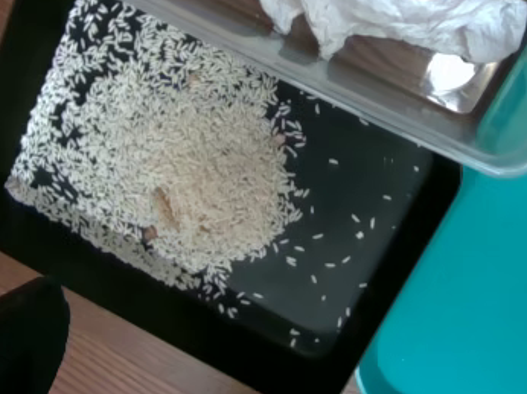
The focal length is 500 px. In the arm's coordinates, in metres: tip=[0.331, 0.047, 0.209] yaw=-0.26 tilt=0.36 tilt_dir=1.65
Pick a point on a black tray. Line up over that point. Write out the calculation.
Black tray: pixel (299, 373)
Spot straight below the gripper: (348, 144)
Gap right in the picture ≈ -0.028 m
Gap up in the picture ≈ -0.151 m
Picture right, in the arm's axes = (cos(yaw), sin(yaw)) = (cos(-0.26), sin(-0.26)) = (0.966, -0.257)
Picture up, in the arm's axes = (-sin(yaw), cos(yaw)) = (0.257, 0.966)
Move = gap right * picture right + gap up * picture up = -0.028 * (0.966, -0.257) + (-0.151) * (0.257, 0.966) = (-0.066, -0.139) m
Goal = tip + move = (0.331, 0.047) + (-0.066, -0.139) = (0.265, -0.092) m
Length of the move = sqrt((-0.066)^2 + (-0.139)^2) = 0.154 m
Already lined up (within 0.02 m)? 0.154 >= 0.02, so no
